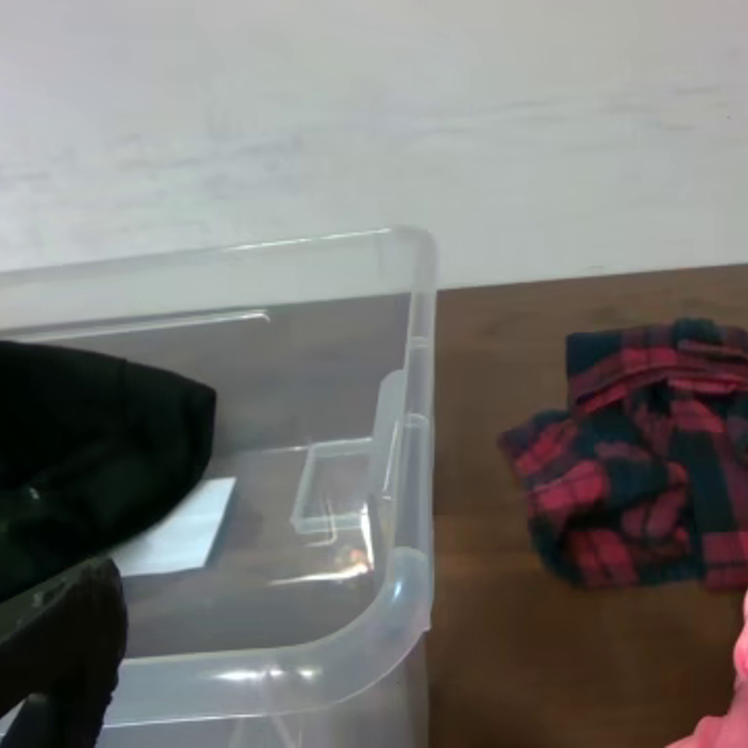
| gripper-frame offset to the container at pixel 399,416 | left 0.019 metres, down 0.035 metres and forward 0.124 metres |
